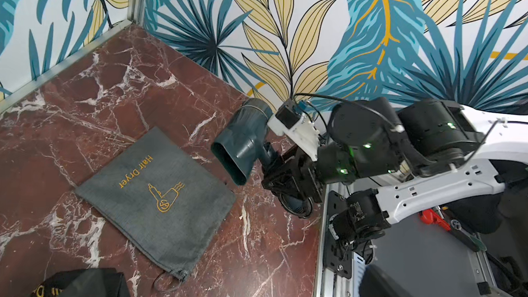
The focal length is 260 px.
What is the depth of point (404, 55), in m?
0.657
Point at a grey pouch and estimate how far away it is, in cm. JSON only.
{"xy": [158, 196], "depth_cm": 53.1}
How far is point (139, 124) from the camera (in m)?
0.610
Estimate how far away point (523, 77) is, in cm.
60.5
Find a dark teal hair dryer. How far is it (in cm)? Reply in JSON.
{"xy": [239, 146], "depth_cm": 38.3}
